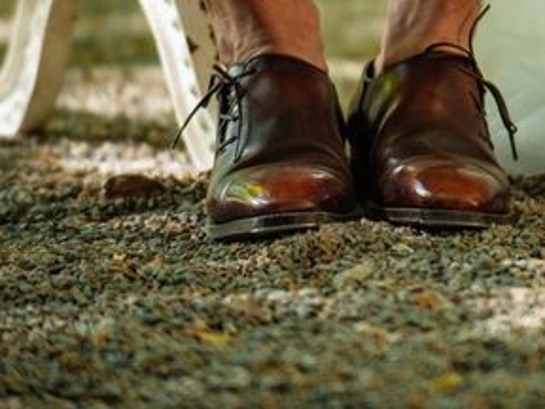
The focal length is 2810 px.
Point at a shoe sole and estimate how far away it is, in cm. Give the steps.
Position in the image: (273, 226)
Opposite edges: (207, 233), (358, 214)
Apparent size = √((358 - 207)² + (233 - 214)²) = 152 px
Real size ≈ 10.8 cm
Distance = focal length × real size / apparent size = 2810 × 10.8 / 152 = 199.7 cm
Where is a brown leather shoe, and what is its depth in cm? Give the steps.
Position in the image: (428, 142)
Opposite edges: (407, 59), (451, 228)
Apparent size = √((451 - 407)² + (228 - 59)²) = 175 px
Real size ≈ 12.7 cm
Distance = focal length × real size / apparent size = 2810 × 12.7 / 175 = 203.9 cm
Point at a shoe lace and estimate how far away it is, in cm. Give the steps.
Position in the image: (475, 74)
Opposite edges: (453, 44), (517, 158)
Apparent size = √((517 - 453)² + (158 - 44)²) = 131 px
Real size ≈ 9.8 cm
Distance = focal length × real size / apparent size = 2810 × 9.8 / 131 = 210.2 cm
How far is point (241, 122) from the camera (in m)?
2.06
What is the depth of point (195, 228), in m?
2.07
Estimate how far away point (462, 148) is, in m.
2.04
